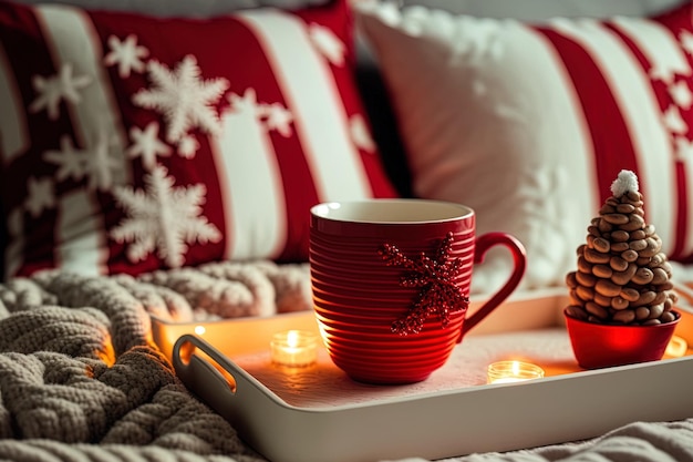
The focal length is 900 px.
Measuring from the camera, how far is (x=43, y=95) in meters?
1.15

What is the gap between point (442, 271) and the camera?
2.41ft

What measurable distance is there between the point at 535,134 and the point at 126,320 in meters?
0.66

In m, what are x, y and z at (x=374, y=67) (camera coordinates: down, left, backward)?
(-0.28, -0.05, -1.52)

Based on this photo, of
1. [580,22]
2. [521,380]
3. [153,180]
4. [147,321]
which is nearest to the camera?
[521,380]

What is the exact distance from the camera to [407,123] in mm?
1364

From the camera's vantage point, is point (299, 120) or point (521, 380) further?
point (299, 120)

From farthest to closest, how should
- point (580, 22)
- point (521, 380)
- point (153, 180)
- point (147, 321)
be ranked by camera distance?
point (580, 22), point (153, 180), point (147, 321), point (521, 380)

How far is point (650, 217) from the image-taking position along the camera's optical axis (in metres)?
1.31

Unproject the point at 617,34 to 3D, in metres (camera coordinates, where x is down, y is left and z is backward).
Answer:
(-0.31, -0.43, -1.42)

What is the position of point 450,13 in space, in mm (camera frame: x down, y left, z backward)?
(-366, -175, -1515)

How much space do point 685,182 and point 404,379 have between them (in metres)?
0.75

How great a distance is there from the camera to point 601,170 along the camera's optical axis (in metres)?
1.28

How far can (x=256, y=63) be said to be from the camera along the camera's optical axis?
4.07 ft

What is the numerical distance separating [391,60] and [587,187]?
350 mm

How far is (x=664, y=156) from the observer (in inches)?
52.4

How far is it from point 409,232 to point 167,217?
507mm

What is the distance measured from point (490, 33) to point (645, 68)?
0.25 metres

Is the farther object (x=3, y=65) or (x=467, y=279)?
(x=3, y=65)

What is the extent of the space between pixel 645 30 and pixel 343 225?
921 mm

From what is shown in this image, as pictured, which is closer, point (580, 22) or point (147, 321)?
point (147, 321)

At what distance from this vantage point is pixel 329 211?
32.5 inches

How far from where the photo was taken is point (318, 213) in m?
0.79
